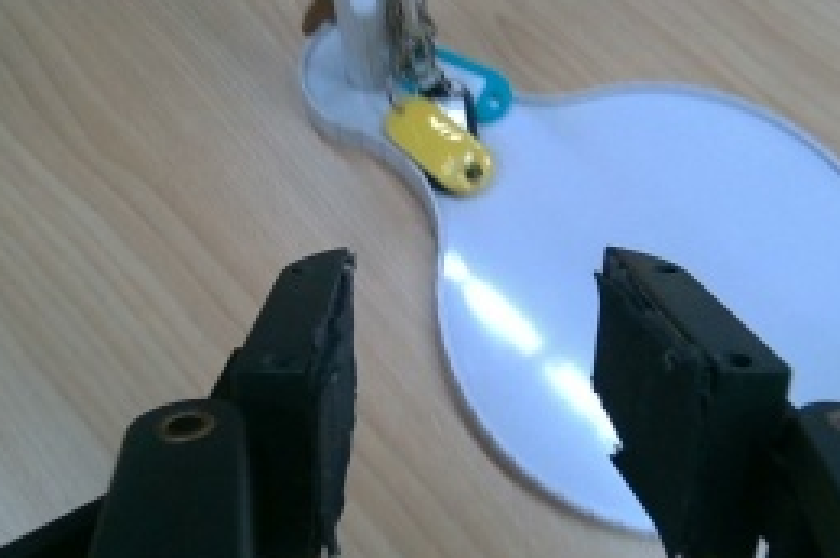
Considering the gripper fingers open to 10 millimeters, is the yellow tag too wide to fit between them? -> Yes.
Which way, right or left, should the white base plate located at (737, 231) be shifted to be centred horizontally in the image? -> Left.
Could you check if the white base plate located at (737, 231) is to the left or right of the yellow tag in this image? -> Right.
Direction in the image for moving the yellow tag to the white base plate located at (737, 231)? Answer up or down. -> Down.
